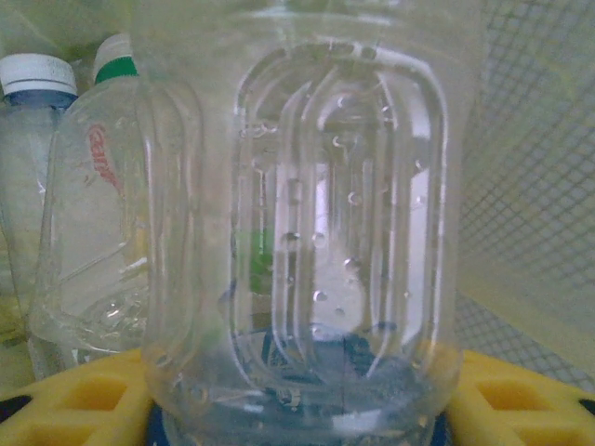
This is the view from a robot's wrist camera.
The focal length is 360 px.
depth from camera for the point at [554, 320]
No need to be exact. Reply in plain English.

Its depth is about 0.34 m.

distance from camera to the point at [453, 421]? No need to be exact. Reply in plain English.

Roughly 0.07 m from the viewpoint.

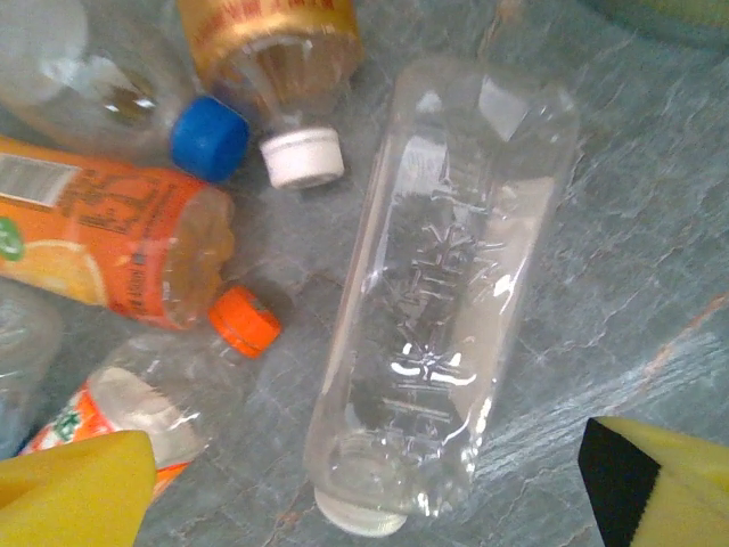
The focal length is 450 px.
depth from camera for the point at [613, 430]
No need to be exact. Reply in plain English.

Its depth is about 0.08 m.

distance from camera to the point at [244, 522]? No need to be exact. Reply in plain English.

Roughly 0.23 m from the viewpoint.

